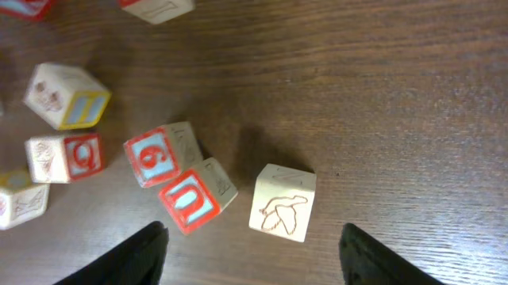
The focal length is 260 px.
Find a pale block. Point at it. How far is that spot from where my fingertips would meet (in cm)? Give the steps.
Where the fingertips would meet: pixel (251, 235), depth ~ 9.5 cm
Pale block: pixel (282, 200), depth ~ 13.3 cm
Ahead = object depth - fingertip depth = 13.3 - 9.5 = 3.8 cm
Right of the fingertips ~ 1.6 cm
Down from the fingertips ~ -0.4 cm
Straight-line distance = sqrt(ahead**2 + right**2 + down**2) = sqrt(3.8**2 + 1.6**2 + (-0.4)**2) = 4.1 cm
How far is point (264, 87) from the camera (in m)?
0.159
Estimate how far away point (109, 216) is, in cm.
20.2
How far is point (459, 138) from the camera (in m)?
0.137
